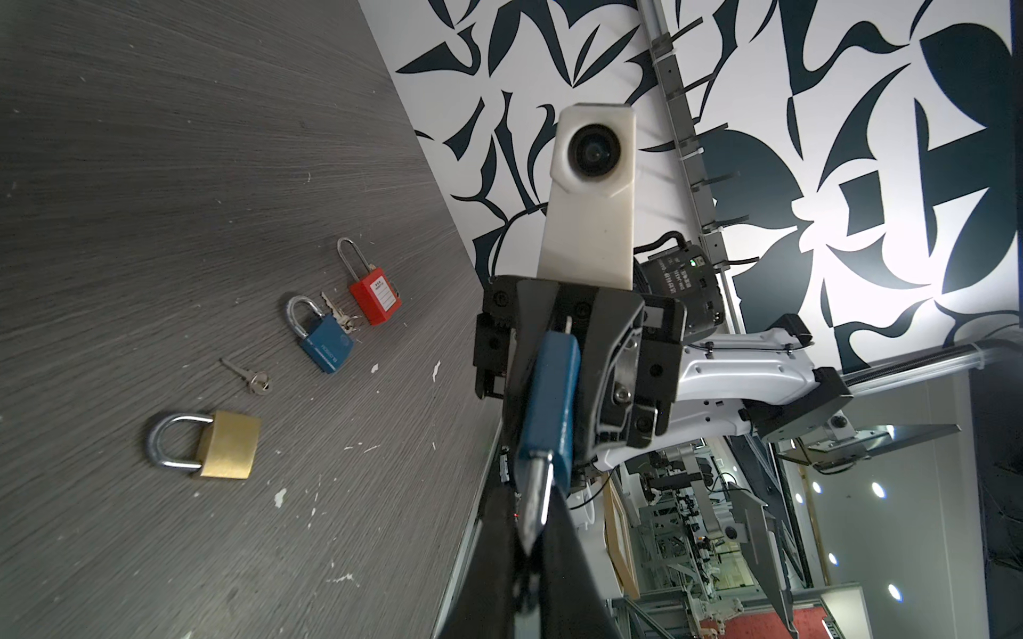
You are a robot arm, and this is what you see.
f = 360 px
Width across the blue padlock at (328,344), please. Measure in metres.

0.034 m

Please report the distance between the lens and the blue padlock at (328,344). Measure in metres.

0.301 m

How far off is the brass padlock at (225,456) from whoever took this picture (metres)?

0.210 m

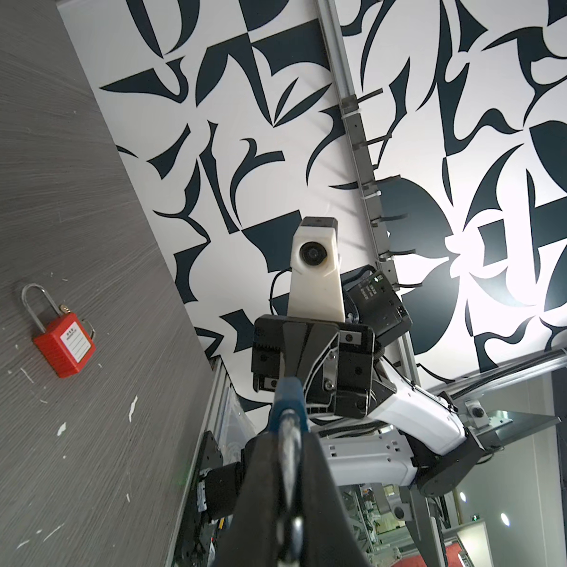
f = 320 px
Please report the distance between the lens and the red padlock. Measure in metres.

0.297 m

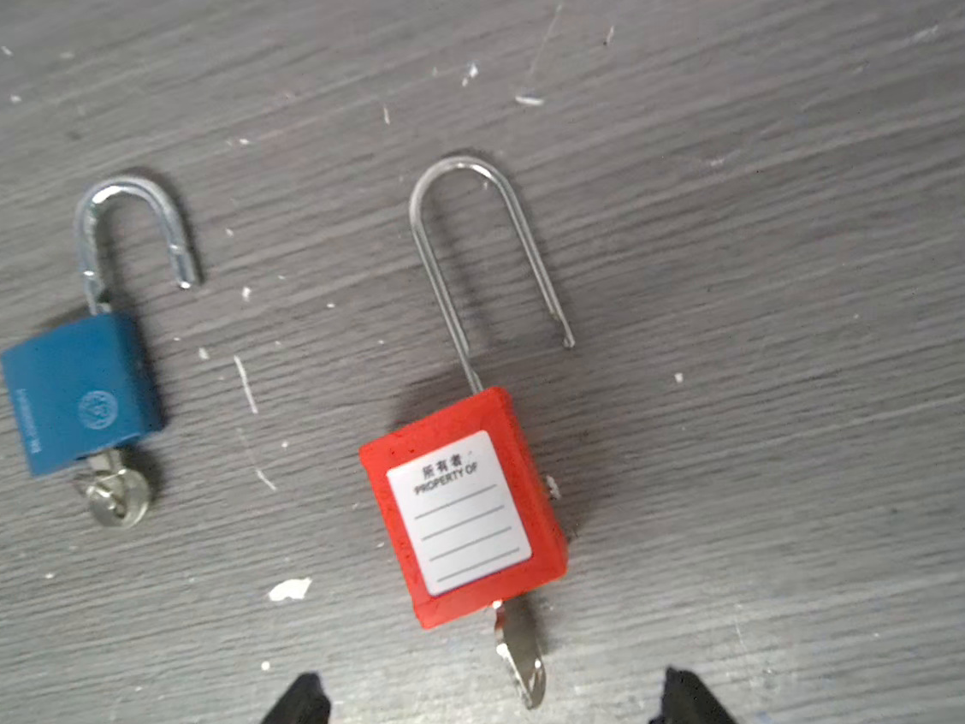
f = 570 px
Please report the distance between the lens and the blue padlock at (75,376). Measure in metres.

0.161 m

